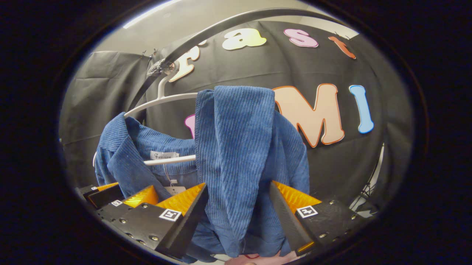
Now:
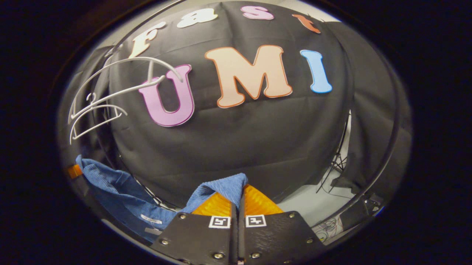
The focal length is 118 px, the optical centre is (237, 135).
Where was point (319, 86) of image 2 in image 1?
[365, 125]
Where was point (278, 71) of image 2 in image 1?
[335, 116]
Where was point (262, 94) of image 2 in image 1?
[320, 142]
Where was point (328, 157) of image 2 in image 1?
[361, 188]
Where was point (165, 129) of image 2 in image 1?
hidden
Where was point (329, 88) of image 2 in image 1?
[372, 126]
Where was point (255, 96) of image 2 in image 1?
[314, 144]
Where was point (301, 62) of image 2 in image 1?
[350, 101]
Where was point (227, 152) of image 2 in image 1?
hidden
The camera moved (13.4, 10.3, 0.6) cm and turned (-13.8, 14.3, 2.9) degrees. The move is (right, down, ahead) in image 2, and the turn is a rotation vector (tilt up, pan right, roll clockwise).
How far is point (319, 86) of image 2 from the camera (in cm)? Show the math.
Match in image 1: (365, 125)
Lens distortion: too large to triangulate
Estimated depth ≈ 44.9 cm
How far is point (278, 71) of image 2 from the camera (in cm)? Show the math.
Match in image 1: (335, 116)
Lens distortion: too large to triangulate
Estimated depth ≈ 43.1 cm
